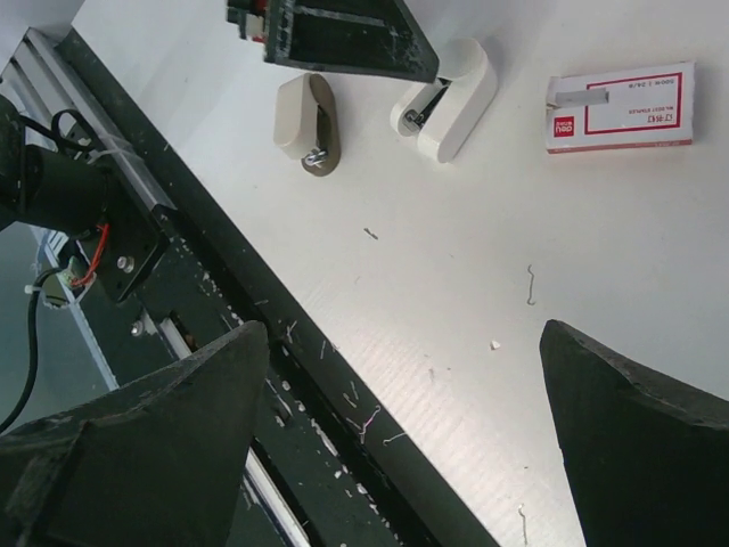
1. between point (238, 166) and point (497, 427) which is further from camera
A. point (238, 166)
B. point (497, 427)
A. point (238, 166)
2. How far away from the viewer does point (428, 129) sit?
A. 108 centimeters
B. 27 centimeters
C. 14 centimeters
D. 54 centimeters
B. 27 centimeters
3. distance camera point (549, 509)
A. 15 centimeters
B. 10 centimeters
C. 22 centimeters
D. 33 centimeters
C. 22 centimeters
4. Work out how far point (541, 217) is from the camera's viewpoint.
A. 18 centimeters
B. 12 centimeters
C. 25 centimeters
C. 25 centimeters
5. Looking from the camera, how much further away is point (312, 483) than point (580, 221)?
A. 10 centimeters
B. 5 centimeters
B. 5 centimeters
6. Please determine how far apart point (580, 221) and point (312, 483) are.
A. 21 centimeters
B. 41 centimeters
A. 21 centimeters
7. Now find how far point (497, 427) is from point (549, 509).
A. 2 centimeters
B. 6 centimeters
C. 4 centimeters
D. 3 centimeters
C. 4 centimeters
